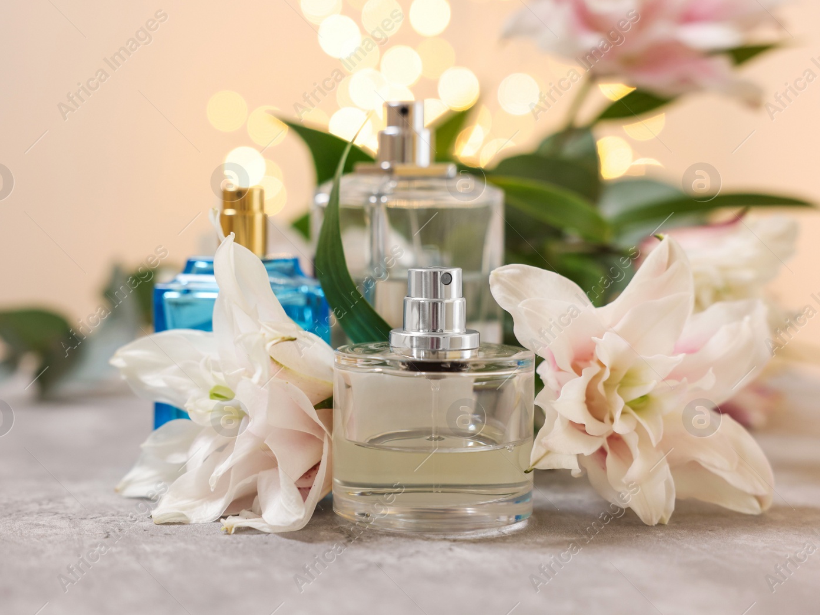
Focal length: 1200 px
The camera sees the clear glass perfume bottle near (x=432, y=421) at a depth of 394 mm.
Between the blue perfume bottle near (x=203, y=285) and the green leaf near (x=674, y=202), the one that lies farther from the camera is the green leaf.
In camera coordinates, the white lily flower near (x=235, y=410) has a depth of 414 mm.
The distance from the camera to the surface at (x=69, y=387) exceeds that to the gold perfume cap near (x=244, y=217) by 223 mm.
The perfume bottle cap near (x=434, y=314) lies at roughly 395 mm from the camera.
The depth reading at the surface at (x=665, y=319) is 393 mm.
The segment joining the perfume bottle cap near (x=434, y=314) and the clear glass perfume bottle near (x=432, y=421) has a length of 35 mm.
